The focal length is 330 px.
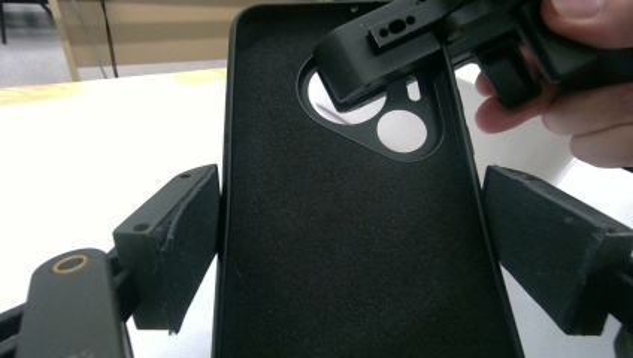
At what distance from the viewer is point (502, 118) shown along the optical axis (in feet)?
0.485

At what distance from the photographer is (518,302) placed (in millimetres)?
201

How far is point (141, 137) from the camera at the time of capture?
0.972 ft

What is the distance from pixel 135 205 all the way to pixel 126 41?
1.416 meters

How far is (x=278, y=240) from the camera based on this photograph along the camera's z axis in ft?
0.283

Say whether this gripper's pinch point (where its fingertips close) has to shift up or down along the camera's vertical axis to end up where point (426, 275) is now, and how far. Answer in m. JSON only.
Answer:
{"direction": "down", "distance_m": 0.022}

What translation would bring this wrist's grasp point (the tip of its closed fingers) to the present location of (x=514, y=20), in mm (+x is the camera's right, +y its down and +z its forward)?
(68, -65, 15)

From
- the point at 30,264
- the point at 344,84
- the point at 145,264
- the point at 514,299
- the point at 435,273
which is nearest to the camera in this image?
the point at 145,264

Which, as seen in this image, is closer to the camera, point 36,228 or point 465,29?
point 465,29

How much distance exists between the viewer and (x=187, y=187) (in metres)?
0.077

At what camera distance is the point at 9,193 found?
0.721 ft

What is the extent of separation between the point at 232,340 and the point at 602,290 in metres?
0.078

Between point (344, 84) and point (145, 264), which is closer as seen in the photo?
point (145, 264)

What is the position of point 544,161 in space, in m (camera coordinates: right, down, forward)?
(0.163, -0.012, 0.230)

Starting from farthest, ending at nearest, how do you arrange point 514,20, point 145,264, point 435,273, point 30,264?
point 30,264 → point 514,20 → point 435,273 → point 145,264

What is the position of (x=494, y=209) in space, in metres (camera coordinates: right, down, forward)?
(0.047, 0.008, 0.085)

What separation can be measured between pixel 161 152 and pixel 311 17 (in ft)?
0.712

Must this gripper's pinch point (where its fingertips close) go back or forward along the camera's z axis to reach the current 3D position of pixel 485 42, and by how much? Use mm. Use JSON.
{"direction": "forward", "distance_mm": 20}

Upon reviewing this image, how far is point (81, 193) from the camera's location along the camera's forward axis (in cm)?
22.9

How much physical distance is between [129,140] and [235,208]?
0.820 ft

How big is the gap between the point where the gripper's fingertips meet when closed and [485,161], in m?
0.189

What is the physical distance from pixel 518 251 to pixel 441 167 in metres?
0.029

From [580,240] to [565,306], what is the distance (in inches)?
0.56

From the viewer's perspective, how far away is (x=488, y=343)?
2.99 inches

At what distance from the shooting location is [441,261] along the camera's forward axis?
8.3 centimetres

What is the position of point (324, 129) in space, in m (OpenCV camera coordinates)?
(0.002, -0.016, 0.101)

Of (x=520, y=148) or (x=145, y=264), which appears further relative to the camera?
(x=520, y=148)
